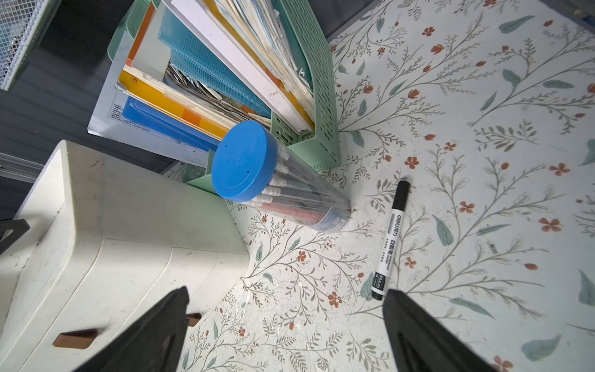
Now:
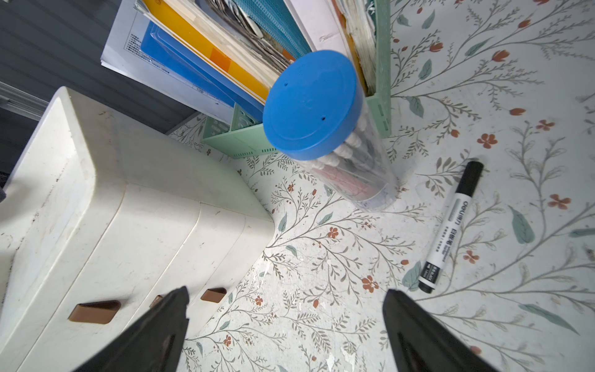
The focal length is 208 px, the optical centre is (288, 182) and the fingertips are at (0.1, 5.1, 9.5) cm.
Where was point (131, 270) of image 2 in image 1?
[107, 305]
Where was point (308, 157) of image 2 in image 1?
[244, 200]
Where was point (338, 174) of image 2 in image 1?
[279, 207]
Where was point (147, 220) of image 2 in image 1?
[120, 268]
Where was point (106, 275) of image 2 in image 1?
[85, 310]
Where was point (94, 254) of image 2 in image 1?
[73, 297]
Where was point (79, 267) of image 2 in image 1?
[61, 307]
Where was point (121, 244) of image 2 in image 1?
[97, 287]
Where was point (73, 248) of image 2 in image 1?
[55, 294]
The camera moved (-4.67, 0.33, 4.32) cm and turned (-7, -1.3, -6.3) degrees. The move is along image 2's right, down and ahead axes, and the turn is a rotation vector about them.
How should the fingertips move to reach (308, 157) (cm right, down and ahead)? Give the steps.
Match in image 1: (244, 200)
Lens distortion: small
Corrected for the turn = (244, 200) rotated by (7, 1.3, 6.3) degrees = (249, 170)
Shift in x = 249 - 308 = -59 px
Pixels from centre = 249 - 288 = -39 px
Depth = (focal length × move right - pixels from centre × move ahead) / shift = (208 × (-4.67) - (-39) × 4.32) / (-59) = (-971.36 - (-168.48)) / (-59) = -802.88 / (-59) = 13.6 cm
Right of the camera = (x - centre x) × depth / focal length = (308 - 288) × 13.6 / 208 = 1.3 cm
Down from the camera = (y - centre y) × depth / focal length = (157 - 182) × 13.6 / 208 = -1.6 cm
Offset = (right, down, depth) - fingertips = (1.3, -1.6, 13.6) - (0.1, 5.1, 9.5) = (1.2, -6.7, 4.1) cm
Between the fingers? no
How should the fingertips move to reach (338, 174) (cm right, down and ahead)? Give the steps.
Match in image 1: (279, 207)
Lens distortion: small
Corrected for the turn = (279, 207) rotated by (7, 1.3, 6.3) degrees = (282, 181)
Shift in x = 282 - 338 = -56 px
Pixels from centre = 282 - 288 = -6 px
Depth = (focal length × move right - pixels from centre × move ahead) / shift = (208 × (-4.67) - (-6) × 4.32) / (-56) = (-971.36 - (-25.92)) / (-56) = -945.44 / (-56) = 16.9 cm
Right of the camera = (x - centre x) × depth / focal length = (338 - 288) × 16.9 / 208 = 4.1 cm
Down from the camera = (y - centre y) × depth / focal length = (174 - 182) × 16.9 / 208 = -0.6 cm
Offset = (right, down, depth) - fingertips = (4.1, -0.6, 16.9) - (0.1, 5.1, 9.5) = (4.0, -5.7, 7.4) cm
Between the fingers? no
